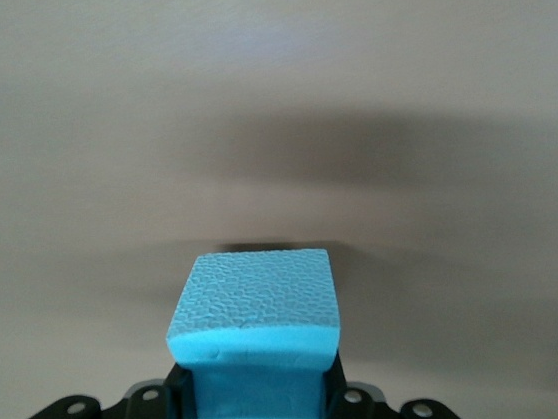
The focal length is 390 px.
<question>Now determine: the point at (x=483, y=384) or the blue block at (x=257, y=311), which is farther from the camera?</question>
<answer>The point at (x=483, y=384)</answer>
<question>Which one is closer to the lens, the point at (x=534, y=164) or the point at (x=322, y=355), in this image?</question>
<answer>The point at (x=322, y=355)</answer>
<question>please estimate depth for the point at (x=249, y=130)</question>
<answer>18 cm</answer>
<question>If I drew a straight line from the blue block at (x=257, y=311) to the point at (x=249, y=130), how long would it be?</question>
<answer>9 cm</answer>
